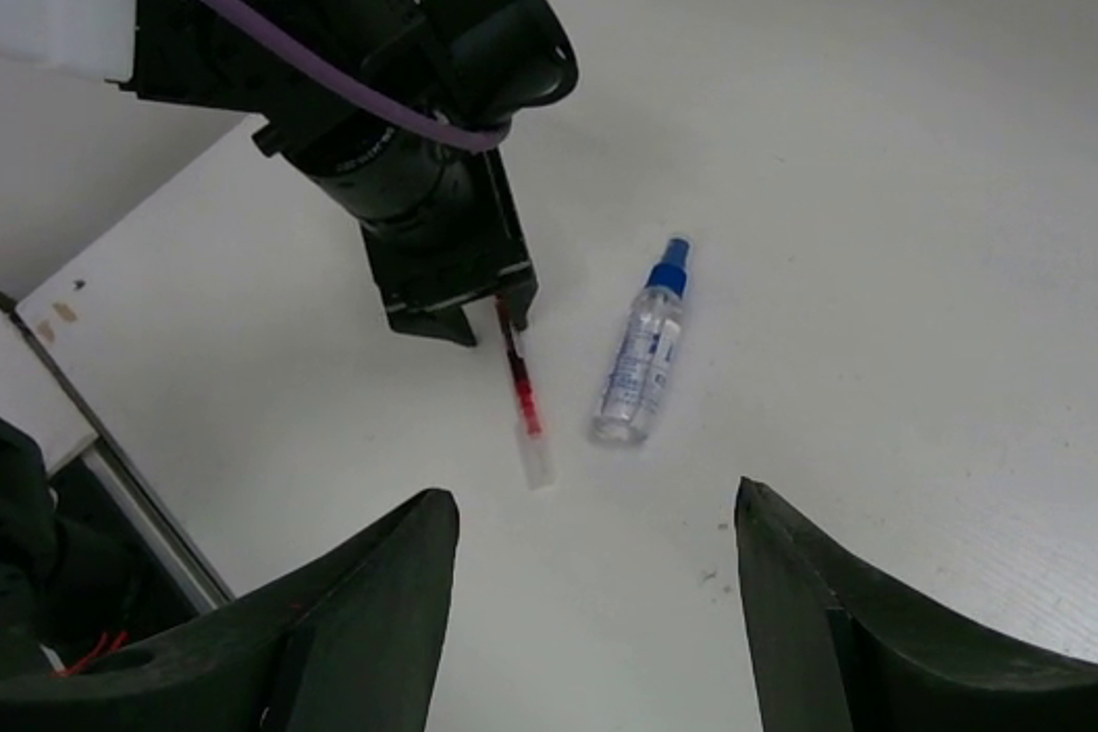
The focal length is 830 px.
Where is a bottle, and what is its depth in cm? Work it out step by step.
Pixel: (641, 352)
Endpoints: (616, 443), (686, 240)
Span in pixels = sqrt((686 - 616)**2 + (443 - 240)**2) = 215 px
Actual span ~ 13.0 cm
Depth = focal length * actual span / span in pixels = 830 * 13.0 / 215 = 50.2 cm
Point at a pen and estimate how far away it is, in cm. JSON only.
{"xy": [520, 402], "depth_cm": 48.3}
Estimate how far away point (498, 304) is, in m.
0.516
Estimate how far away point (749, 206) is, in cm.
52.0
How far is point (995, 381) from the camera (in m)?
0.434
